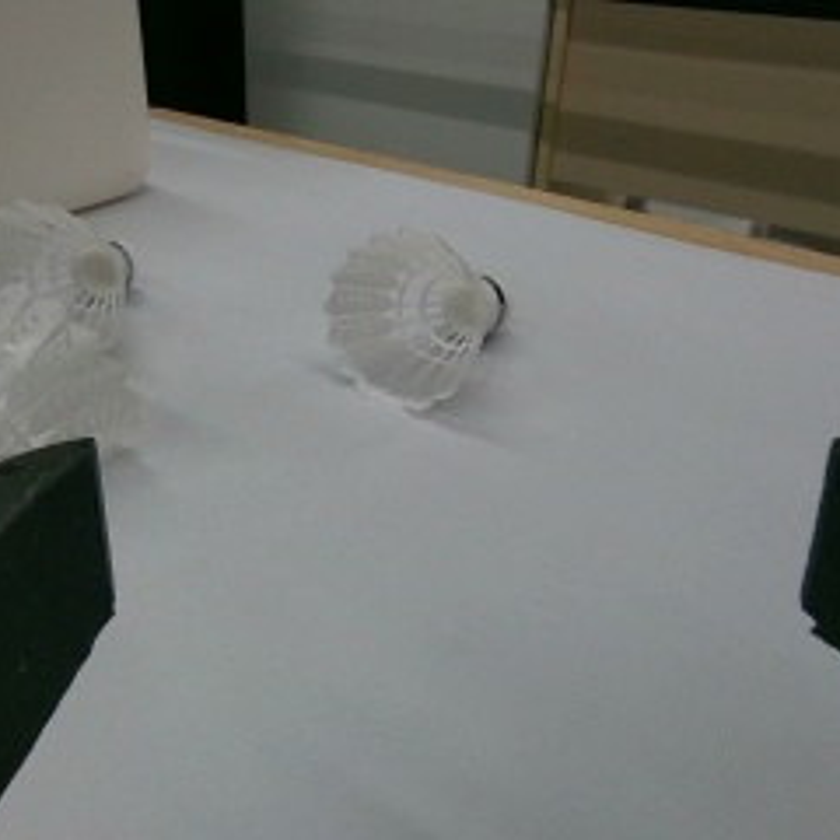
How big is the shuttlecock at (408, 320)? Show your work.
Physical span: about 6.2 cm
Edges: (340, 267), (472, 370)
Apparent span = sqrt((472 - 340)^2 + (370 - 267)^2) = 167 px
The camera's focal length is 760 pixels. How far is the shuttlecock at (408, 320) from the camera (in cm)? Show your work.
Depth = focal length * physical span / apparent span = 760 * 6.2 / 167 = 28.2 cm
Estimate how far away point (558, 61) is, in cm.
140.6
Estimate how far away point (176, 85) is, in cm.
136.0
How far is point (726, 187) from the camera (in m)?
1.36
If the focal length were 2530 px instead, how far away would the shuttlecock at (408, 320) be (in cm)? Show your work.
Depth = focal length * physical span / apparent span = 2530 * 6.2 / 167 = 93.9 cm
